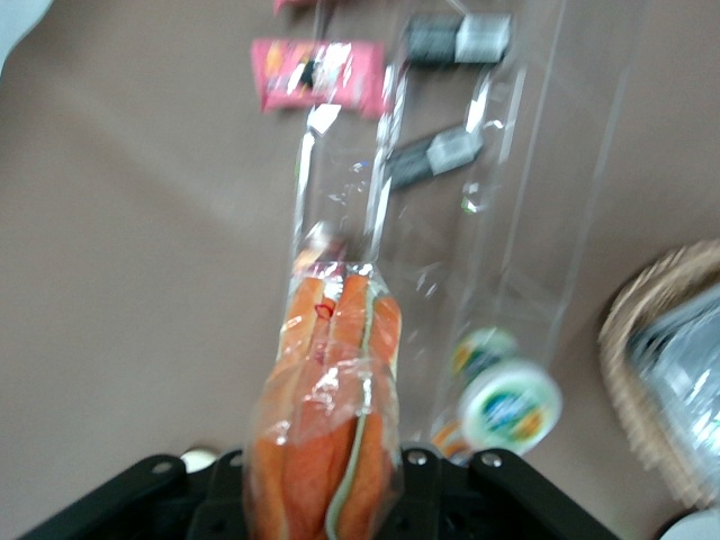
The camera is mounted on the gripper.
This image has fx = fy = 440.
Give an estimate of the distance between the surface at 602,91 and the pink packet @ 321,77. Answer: ~0.285 m
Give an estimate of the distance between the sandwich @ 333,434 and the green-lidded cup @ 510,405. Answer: ~0.196 m
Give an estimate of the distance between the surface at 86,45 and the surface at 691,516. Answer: ~0.890 m
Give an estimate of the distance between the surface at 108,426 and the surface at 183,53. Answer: ~0.465 m
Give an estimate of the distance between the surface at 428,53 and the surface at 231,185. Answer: ~0.262 m
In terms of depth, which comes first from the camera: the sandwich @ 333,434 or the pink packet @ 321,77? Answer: The sandwich sits closer.
